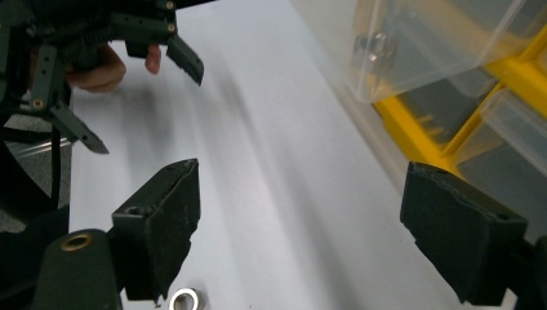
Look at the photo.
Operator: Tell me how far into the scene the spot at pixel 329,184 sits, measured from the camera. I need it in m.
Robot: Maybe 0.255 m.
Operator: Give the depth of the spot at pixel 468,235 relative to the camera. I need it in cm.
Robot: 7.0 cm or so.
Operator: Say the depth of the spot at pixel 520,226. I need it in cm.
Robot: It's about 6.3 cm away.
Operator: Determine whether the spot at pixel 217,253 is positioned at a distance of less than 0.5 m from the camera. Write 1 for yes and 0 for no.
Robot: 1
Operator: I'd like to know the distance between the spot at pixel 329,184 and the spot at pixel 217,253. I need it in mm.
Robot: Around 114 mm, point to point.
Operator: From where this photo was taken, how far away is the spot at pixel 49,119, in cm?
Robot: It's 18.8 cm away.
